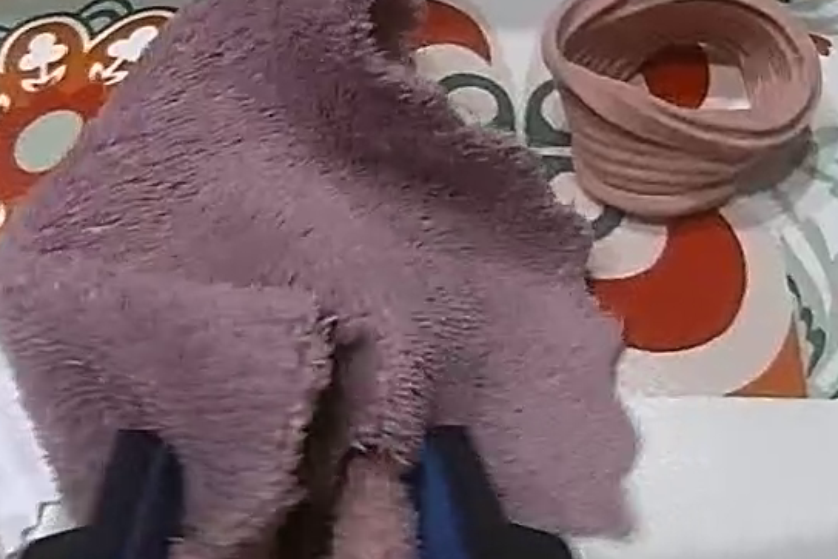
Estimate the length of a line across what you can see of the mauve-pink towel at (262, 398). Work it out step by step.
Actual size: about 8.5 cm
Opposite edges: (43, 443), (615, 327)
Size in pixels = sqrt((615 - 43)^2 + (443 - 327)^2) = 584 px
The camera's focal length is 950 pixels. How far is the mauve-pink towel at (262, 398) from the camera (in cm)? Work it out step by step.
Distance from the camera = focal length * actual size / size in pixels = 950 * 8.5 / 584 = 13.8 cm
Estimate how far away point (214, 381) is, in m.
0.12
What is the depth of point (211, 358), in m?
0.12
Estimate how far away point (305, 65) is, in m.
0.14
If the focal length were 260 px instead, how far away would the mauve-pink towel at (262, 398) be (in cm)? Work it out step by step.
Distance from the camera = focal length * actual size / size in pixels = 260 * 8.5 / 584 = 3.8 cm
